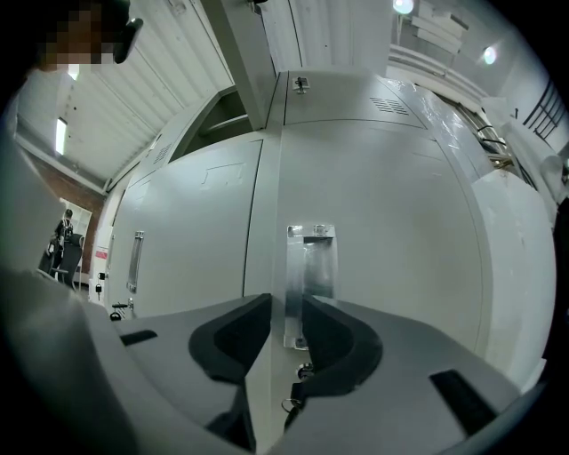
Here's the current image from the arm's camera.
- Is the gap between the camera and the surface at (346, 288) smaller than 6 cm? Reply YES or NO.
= NO
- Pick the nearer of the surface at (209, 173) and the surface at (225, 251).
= surface at (225, 251)
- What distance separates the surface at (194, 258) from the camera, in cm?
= 14.5
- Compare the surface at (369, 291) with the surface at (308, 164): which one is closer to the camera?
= surface at (369, 291)
